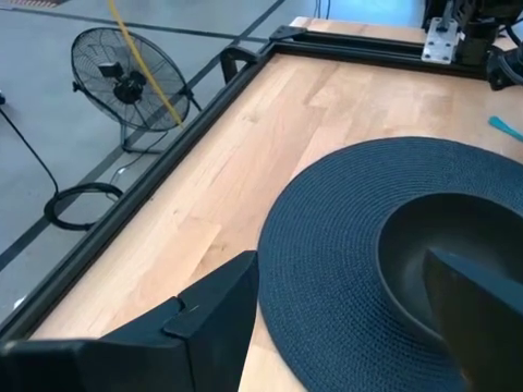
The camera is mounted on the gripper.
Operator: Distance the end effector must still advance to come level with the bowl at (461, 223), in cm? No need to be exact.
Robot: 21 centimeters
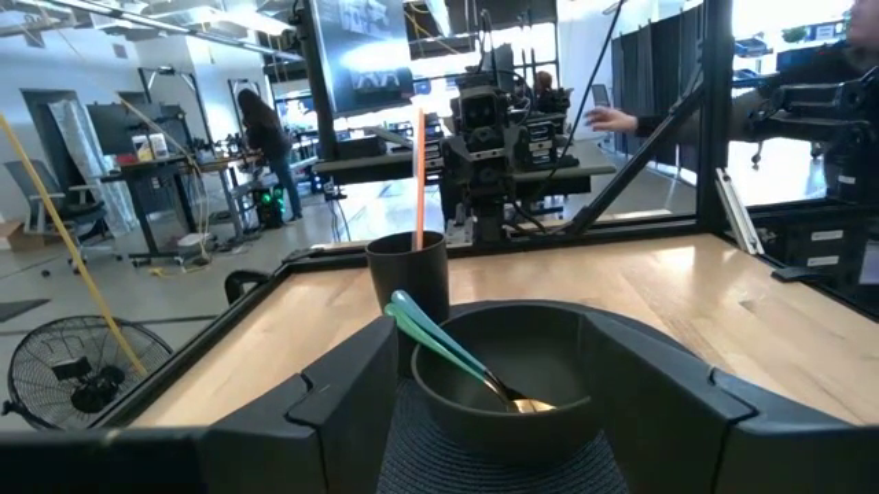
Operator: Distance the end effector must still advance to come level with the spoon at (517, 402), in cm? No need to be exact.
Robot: 18 centimeters
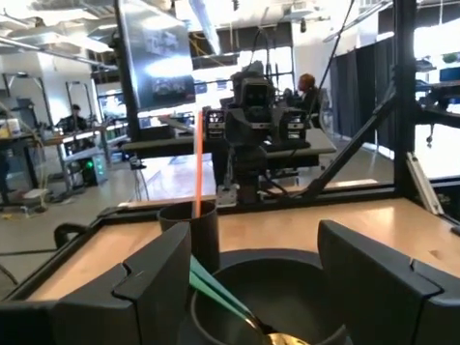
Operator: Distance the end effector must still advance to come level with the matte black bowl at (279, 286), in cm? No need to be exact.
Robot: 20 centimeters
